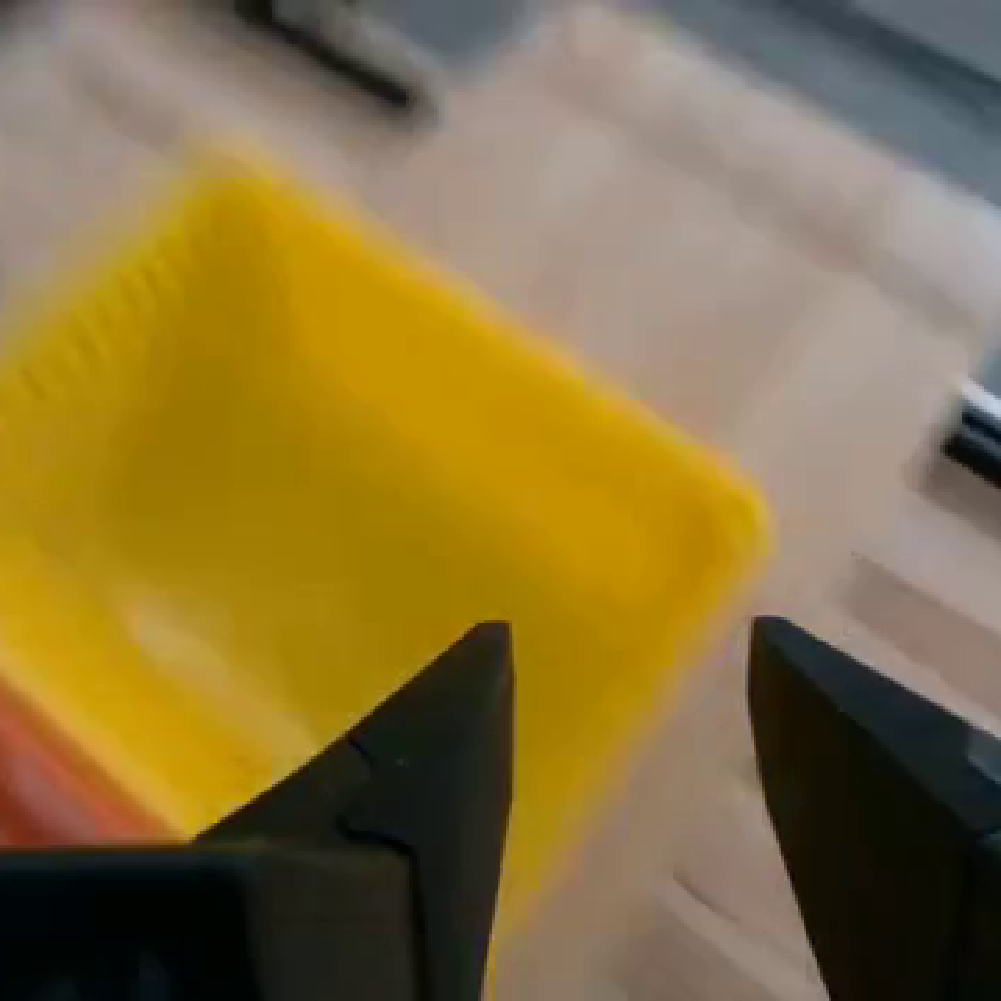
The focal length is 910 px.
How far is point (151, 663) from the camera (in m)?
0.225
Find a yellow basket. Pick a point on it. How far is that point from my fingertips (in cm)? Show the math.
Where the fingertips would meet: pixel (650, 659), depth ≈ 10.9 cm
Yellow basket: pixel (271, 471), depth ≈ 25.0 cm
Ahead = object depth - fingertip depth = 25.0 - 10.9 = 14.1 cm
Right of the fingertips ≈ -9.1 cm
Down from the fingertips ≈ -2.8 cm
Distance = √(ahead² + right² + down²) = √(14.1² + (-9.1)² + (-2.8)²) = 17.0 cm
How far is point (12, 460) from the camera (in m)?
0.199
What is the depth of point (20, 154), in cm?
47.1
